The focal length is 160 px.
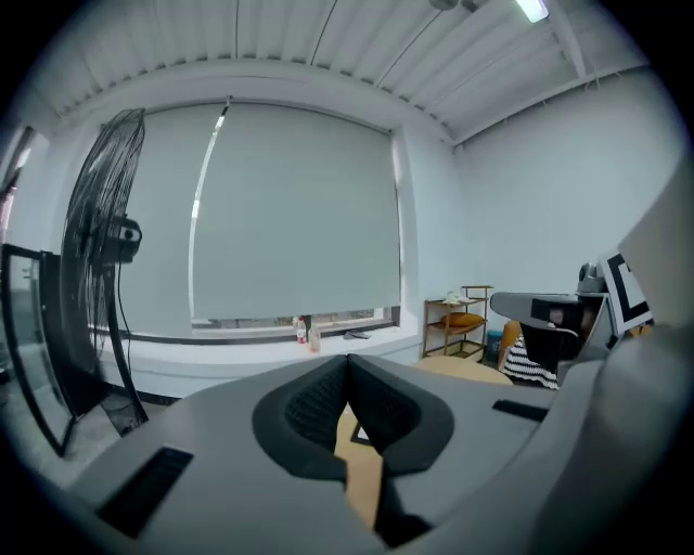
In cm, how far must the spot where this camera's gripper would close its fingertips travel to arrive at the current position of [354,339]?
138.0

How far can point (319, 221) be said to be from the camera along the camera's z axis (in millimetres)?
1324

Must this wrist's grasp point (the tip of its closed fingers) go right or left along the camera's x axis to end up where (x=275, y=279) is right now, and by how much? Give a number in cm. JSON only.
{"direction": "left", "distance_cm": 53.6}

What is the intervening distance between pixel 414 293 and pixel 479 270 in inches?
46.07

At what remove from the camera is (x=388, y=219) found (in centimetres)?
160.3

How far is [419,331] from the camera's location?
1.434 m

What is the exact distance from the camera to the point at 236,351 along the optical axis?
3.370 ft

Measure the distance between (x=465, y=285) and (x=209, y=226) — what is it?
2.658 meters

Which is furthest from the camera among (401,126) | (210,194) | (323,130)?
(401,126)

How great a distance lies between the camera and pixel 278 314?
1.185 meters

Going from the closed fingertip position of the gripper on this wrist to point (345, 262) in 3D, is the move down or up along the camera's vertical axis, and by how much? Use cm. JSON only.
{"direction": "up", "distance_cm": 13.8}

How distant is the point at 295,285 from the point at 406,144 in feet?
6.133

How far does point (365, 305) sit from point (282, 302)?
0.727 m

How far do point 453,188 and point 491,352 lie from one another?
2.056m

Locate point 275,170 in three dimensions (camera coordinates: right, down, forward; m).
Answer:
(-0.582, -0.852, 1.183)

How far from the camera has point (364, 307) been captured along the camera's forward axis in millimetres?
1474

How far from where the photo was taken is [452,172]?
1.811 m

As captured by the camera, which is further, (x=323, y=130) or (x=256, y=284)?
(x=323, y=130)

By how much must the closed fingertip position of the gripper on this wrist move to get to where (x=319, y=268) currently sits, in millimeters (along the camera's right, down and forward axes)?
(-223, -89, 1209)

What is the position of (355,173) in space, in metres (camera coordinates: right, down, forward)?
(0.090, -0.968, 1.467)

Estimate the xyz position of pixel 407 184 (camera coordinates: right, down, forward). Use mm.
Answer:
(639, -919, 1541)

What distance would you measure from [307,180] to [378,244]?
872 millimetres

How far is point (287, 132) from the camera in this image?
121.2cm

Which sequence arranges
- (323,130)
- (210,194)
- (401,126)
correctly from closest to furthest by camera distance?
(210,194), (323,130), (401,126)

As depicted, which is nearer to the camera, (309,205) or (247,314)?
(247,314)

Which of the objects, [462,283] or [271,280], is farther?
[462,283]

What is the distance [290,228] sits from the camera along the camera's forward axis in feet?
4.042
